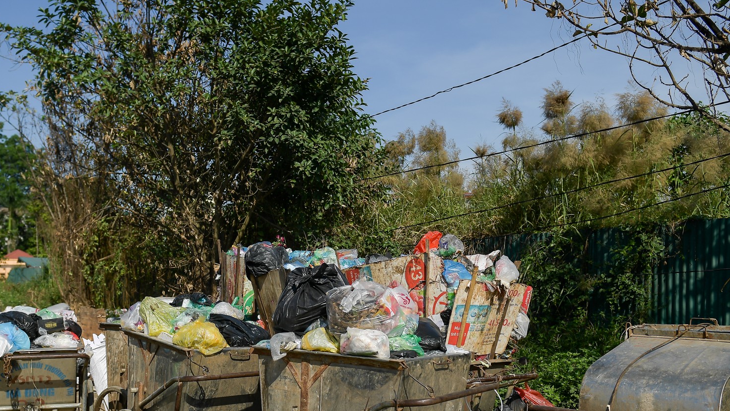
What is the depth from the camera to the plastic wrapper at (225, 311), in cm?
642.2
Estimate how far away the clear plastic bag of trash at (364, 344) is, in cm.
410.2
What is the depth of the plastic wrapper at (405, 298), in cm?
473.8
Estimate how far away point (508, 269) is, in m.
7.266
